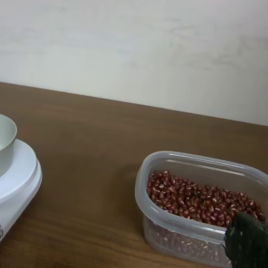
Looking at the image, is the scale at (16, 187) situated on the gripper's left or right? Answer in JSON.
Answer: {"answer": "left"}
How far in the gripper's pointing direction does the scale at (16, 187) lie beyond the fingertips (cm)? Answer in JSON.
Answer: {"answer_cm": 16.0}
